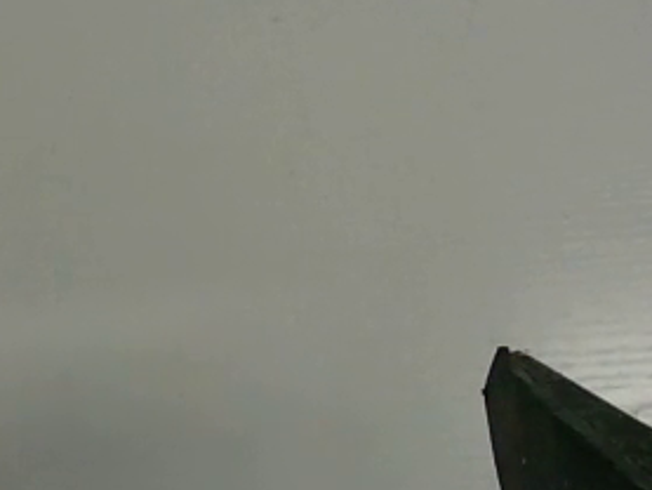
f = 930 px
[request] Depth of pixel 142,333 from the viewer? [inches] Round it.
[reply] 13 inches
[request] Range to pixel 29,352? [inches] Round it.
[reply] 13 inches
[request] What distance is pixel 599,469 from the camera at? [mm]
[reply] 102 millimetres
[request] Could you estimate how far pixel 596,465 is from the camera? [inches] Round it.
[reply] 4 inches
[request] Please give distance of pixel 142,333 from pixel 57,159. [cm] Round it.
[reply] 8 centimetres
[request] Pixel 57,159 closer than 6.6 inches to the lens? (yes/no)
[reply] No
